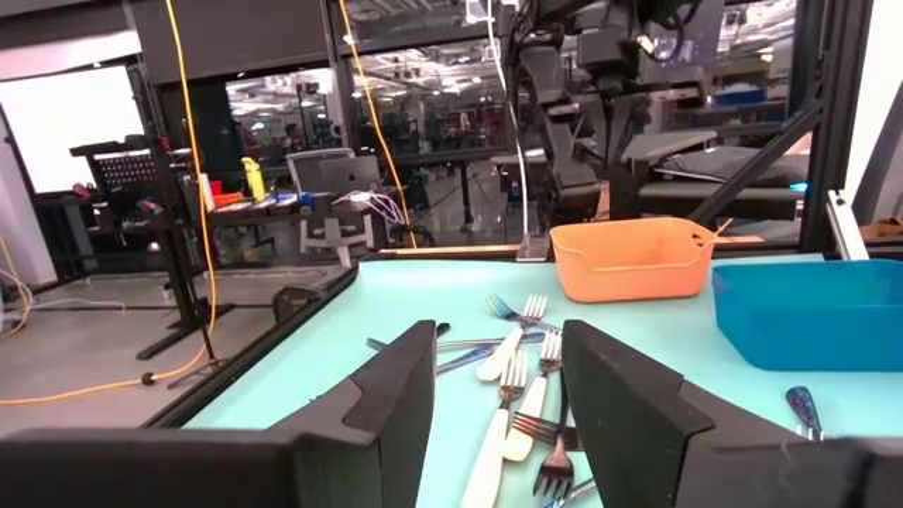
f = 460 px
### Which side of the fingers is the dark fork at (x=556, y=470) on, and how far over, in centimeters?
right: 6.1 cm

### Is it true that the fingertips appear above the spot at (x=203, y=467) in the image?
yes

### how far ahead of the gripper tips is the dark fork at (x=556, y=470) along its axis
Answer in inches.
6.2 in

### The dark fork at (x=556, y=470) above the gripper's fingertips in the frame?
no

